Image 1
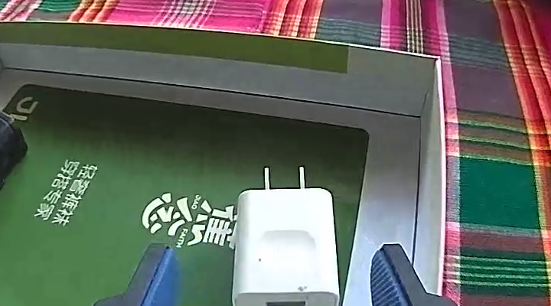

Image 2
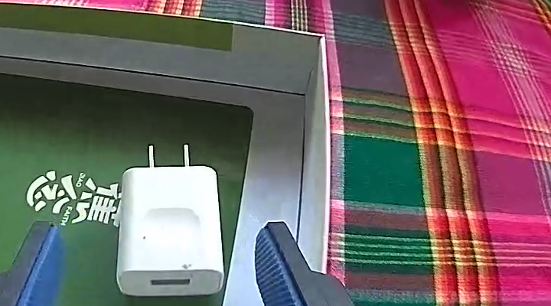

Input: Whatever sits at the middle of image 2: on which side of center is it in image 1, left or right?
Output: Right.
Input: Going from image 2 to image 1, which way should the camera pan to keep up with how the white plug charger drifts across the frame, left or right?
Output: Right.
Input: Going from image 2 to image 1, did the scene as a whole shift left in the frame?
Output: No.
